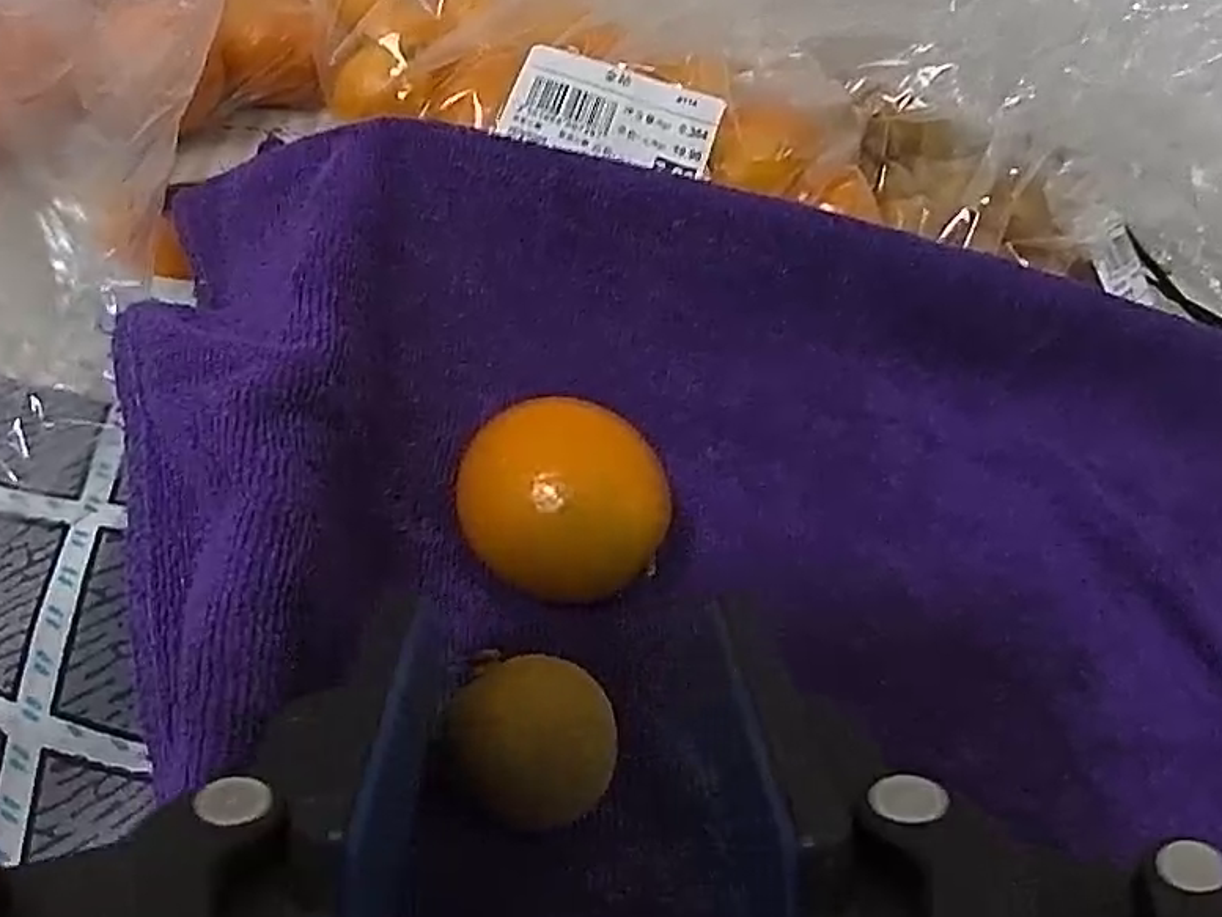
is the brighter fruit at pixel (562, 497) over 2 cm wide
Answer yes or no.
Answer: Yes.
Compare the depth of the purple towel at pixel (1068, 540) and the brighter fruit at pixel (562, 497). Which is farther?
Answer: The purple towel.
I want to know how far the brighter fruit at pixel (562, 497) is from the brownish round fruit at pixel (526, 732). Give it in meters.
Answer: Around 0.038 m.
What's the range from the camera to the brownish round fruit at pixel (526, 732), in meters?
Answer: Around 0.123 m.
